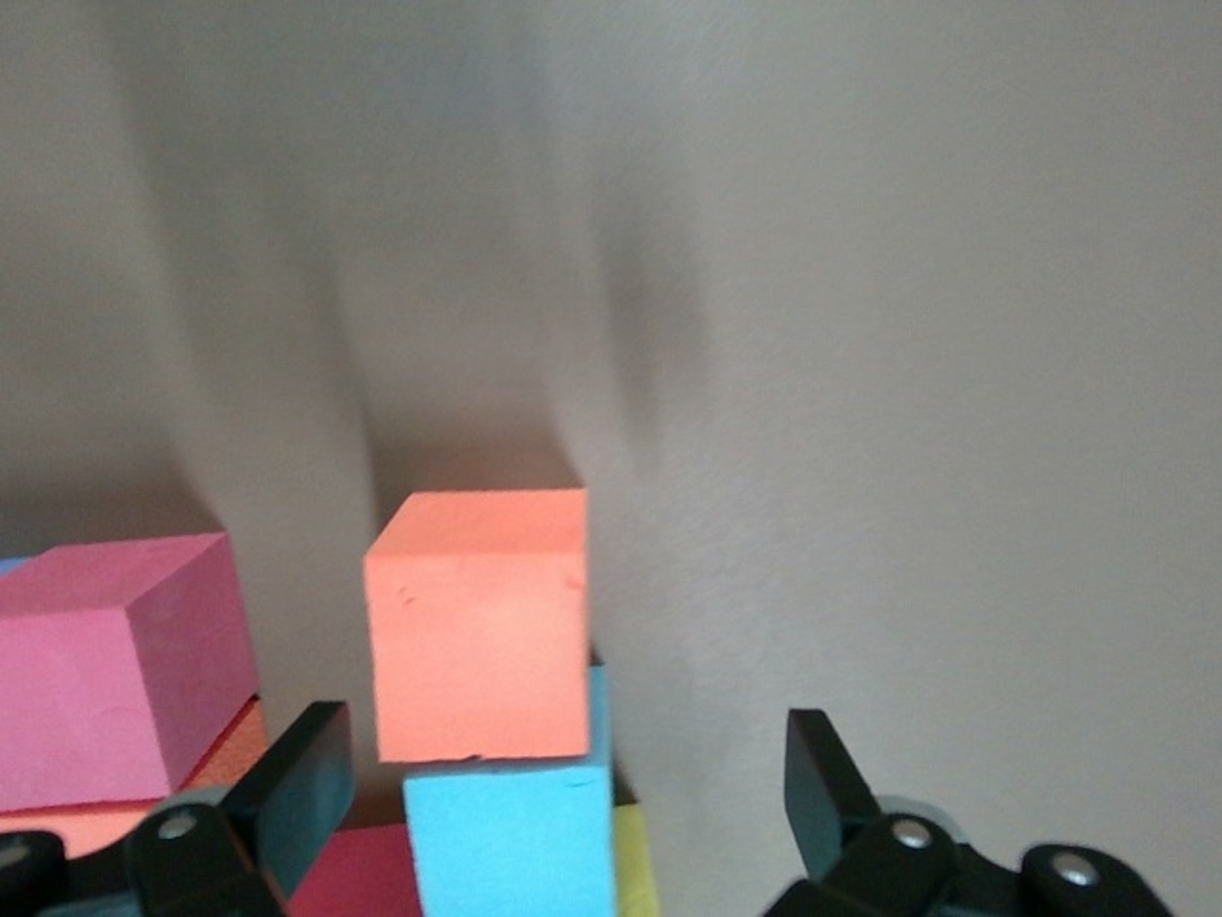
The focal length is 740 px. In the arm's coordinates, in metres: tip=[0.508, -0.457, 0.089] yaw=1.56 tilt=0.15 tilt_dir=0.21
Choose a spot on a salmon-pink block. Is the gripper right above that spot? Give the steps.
Salmon-pink block: at (472, 572)
Where the gripper would land: (573, 674)
Gap right in the picture ≈ -0.025 m
Gap up in the picture ≈ 0.030 m
Picture right, in the arm's axes = (cos(yaw), sin(yaw)) = (cos(1.56), sin(1.56)) = (0.011, 1.000)
Picture up, in the arm's axes = (-sin(yaw), cos(yaw)) = (-1.000, 0.011)
Move = gap right · picture right + gap up · picture up = -0.025 · (0.011, 1.000) + 0.030 · (-1.000, 0.011) = (-0.030, -0.025) m
New position = tip + move = (0.508, -0.457) + (-0.030, -0.025) = (0.478, -0.482) m
Length of the move = √((-0.030)² + (-0.025)²) = 0.039 m
Lined up (within 0.02 m)? 0.039 ≥ 0.02, so no
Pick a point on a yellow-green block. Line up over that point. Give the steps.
Yellow-green block: at (634, 868)
Where the gripper would land: (573, 674)
Gap right in the picture ≈ 0.017 m
Gap up in the picture ≈ -0.122 m
Picture right, in the arm's axes = (cos(yaw), sin(yaw)) = (cos(1.56), sin(1.56)) = (0.011, 1.000)
Picture up, in the arm's axes = (-sin(yaw), cos(yaw)) = (-1.000, 0.011)
Move = gap right · picture right + gap up · picture up = 0.017 · (0.011, 1.000) + (-0.122) · (-1.000, 0.011) = (0.122, 0.016) m
New position = tip + move = (0.508, -0.457) + (0.122, 0.016) = (0.630, -0.441) m
Length of the move = √(0.122² + 0.016²) = 0.123 m
Lined up before the move (within 0.02 m)? 0.123 ≥ 0.02, so no
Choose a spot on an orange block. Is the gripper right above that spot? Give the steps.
Orange block: at (96, 826)
Where the gripper would land: (573, 674)
Gap right in the picture ≈ -0.139 m
Gap up in the picture ≈ -0.048 m
Picture right, in the arm's axes = (cos(yaw), sin(yaw)) = (cos(1.56), sin(1.56)) = (0.011, 1.000)
Picture up, in the arm's axes = (-sin(yaw), cos(yaw)) = (-1.000, 0.011)
Move = gap right · picture right + gap up · picture up = -0.139 · (0.011, 1.000) + (-0.048) · (-1.000, 0.011) = (0.046, -0.140) m
New position = tip + move = (0.508, -0.457) + (0.046, -0.140) = (0.554, -0.597) m
Length of the move = √(0.046² + (-0.140)²) = 0.147 m
Lined up (within 0.02 m)? 0.147 ≥ 0.02, so no
